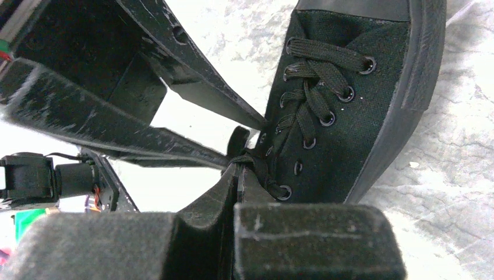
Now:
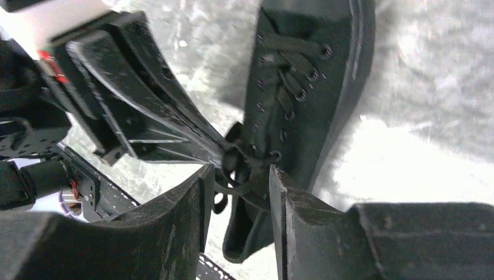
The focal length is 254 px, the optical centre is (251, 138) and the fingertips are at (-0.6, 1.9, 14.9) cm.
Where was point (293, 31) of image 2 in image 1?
[328, 37]
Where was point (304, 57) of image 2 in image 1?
[338, 69]
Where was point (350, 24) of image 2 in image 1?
[407, 30]
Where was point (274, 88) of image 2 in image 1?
[295, 105]
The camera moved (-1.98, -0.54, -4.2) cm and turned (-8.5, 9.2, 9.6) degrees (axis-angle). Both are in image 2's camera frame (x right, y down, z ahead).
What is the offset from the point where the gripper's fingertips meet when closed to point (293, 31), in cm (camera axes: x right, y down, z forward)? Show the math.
Same point in image 1: (328, 37)
Lens distortion: small
Without the rotation = (328, 37) rotated by (8.5, -9.2, -9.6) degrees = (268, -15)
Shift in y = -15 - 31 = -46 px
Pixels from centre = -15 - 138 = -153 px
Depth = (focal length · move down - pixels from centre · move ahead) / shift = (254 · (-0.54) - (-153) · (-4.2)) / (-46) = (-137.16 - 642.6) / (-46) = -779.76 / (-46) = 17.0 cm
Right of the camera = (x - centre x) · depth / focal length = (293 - 251) · 17.0 / 254 = 2.8 cm
Down from the camera = (y - centre y) · depth / focal length = (31 - 138) · 17.0 / 254 = -7.2 cm
Offset = (right, down, depth) - fingertips = (2.8, -7.2, 17.0) - (-0.6, 1.9, 14.9) = (3.4, -9.1, 2.1) cm
Between the fingers? no
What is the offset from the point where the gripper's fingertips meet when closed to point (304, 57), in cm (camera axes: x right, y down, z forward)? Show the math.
Same point in image 1: (338, 69)
Lens distortion: small
Without the rotation = (338, 69) rotated by (8.5, -9.2, -9.6) degrees = (282, 19)
Shift in y = 19 - 57 = -38 px
Pixels from centre = 19 - 138 = -119 px
Depth = (focal length · move down - pixels from centre · move ahead) / shift = (254 · (-0.54) - (-119) · (-4.2)) / (-38) = (-137.16 - 499.8) / (-38) = -636.96 / (-38) = 16.8 cm
Right of the camera = (x - centre x) · depth / focal length = (304 - 251) · 16.8 / 254 = 3.5 cm
Down from the camera = (y - centre y) · depth / focal length = (57 - 138) · 16.8 / 254 = -5.4 cm
Offset = (right, down, depth) - fingertips = (3.5, -5.4, 16.8) - (-0.6, 1.9, 14.9) = (4.1, -7.3, 1.9) cm
Between the fingers? no
